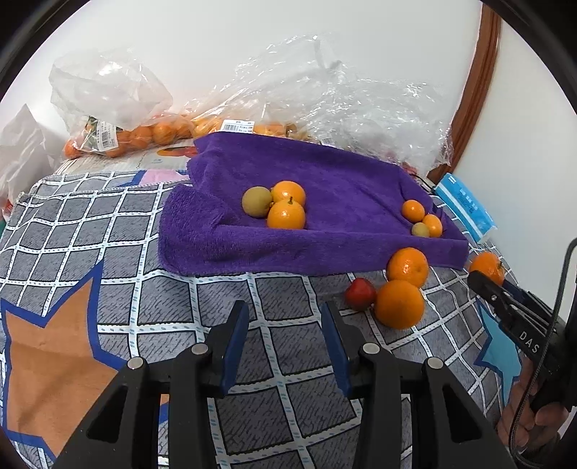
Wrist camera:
Exceeds 1 cm in width: the small red fruit at 361,293? (yes/no)
Yes.
the depth at the purple cloth? (Unit: centimeters)
13.1
Give the 3D distance separating the small red fruit at 361,293 and the purple cloth at 205,246. (Unit: centimeters)
11.2
What distance is the yellow-green fruit at 257,199 from the camera at? (Unit: centimeters)
18.9
